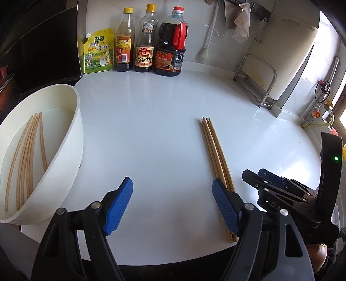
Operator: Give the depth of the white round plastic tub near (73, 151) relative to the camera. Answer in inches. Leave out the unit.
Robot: 5.4
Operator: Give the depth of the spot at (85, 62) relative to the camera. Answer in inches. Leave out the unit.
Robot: 13.8
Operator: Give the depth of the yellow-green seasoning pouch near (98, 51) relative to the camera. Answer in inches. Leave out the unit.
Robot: 13.6
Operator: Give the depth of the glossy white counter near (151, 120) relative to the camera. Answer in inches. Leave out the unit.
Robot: 10.5
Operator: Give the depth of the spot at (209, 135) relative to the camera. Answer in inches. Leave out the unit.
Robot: 10.1
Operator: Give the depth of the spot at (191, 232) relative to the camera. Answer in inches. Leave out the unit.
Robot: 5.9
